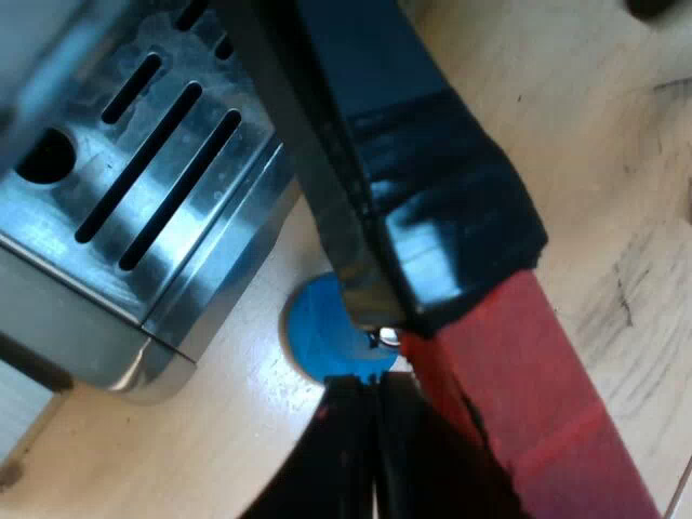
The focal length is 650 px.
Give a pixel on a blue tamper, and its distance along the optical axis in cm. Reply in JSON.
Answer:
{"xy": [319, 330], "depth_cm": 26.0}

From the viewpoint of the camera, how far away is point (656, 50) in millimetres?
355

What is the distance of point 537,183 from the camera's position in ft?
1.054

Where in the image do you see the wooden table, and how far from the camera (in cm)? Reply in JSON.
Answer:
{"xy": [606, 162], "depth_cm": 33.5}

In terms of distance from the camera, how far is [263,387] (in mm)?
269

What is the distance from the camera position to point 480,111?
1.041 feet

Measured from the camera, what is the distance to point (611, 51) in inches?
13.60

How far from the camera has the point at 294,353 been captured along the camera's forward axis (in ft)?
0.870

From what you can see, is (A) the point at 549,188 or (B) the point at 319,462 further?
(A) the point at 549,188

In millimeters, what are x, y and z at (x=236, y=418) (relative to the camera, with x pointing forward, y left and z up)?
(264, 48, -57)

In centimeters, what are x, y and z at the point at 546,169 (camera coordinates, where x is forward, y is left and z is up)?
(32.4, -9.4, 5.3)

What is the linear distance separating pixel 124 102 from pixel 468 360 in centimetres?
16.6

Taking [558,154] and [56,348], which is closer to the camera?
[56,348]

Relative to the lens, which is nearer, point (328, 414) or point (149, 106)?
point (328, 414)

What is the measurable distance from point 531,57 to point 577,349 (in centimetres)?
14.6

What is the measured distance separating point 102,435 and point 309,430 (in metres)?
0.183

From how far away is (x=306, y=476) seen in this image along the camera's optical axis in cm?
8.2

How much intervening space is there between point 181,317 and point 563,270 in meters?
0.192

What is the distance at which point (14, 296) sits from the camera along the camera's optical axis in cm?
19.7
